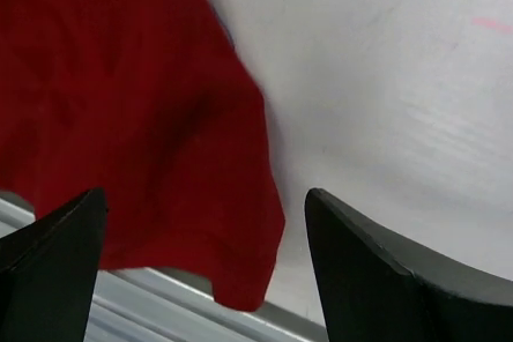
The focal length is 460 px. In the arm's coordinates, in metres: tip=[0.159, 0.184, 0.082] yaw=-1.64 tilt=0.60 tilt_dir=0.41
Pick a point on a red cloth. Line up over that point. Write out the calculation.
Red cloth: pixel (96, 73)
Spot straight below the gripper: (249, 135)
Gap right in the picture ~ -0.074 m
Gap up in the picture ~ 0.025 m
Picture right, in the arm's axes = (cos(yaw), sin(yaw)) = (cos(-1.64), sin(-1.64)) = (-0.069, -0.998)
Picture up, in the arm's axes = (-sin(yaw), cos(yaw)) = (0.998, -0.069)
Move = gap right * picture right + gap up * picture up = -0.074 * (-0.069, -0.998) + 0.025 * (0.998, -0.069) = (0.030, 0.072) m
New position = tip + move = (0.159, 0.184) + (0.030, 0.072) = (0.189, 0.256) m
Distance to move = sqrt(0.030**2 + 0.072**2) = 0.078 m
Lined up already (within 0.02 m)? 0.078 >= 0.02, so no
